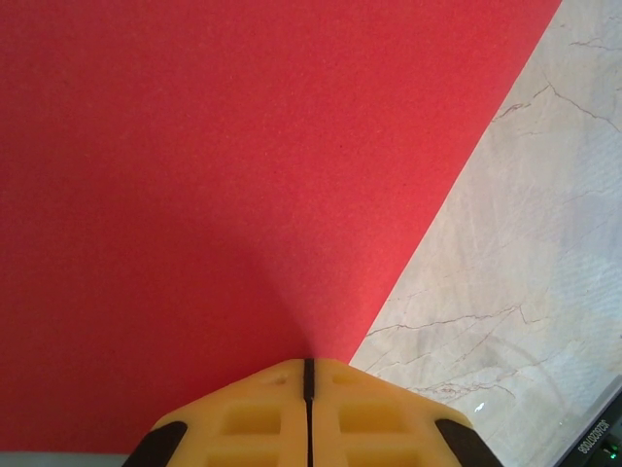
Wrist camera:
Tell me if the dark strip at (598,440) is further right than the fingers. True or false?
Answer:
True
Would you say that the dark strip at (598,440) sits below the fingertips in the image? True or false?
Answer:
True
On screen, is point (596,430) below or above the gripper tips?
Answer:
Below
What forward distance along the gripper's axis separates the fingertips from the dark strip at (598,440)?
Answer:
Approx. 13.1 centimetres
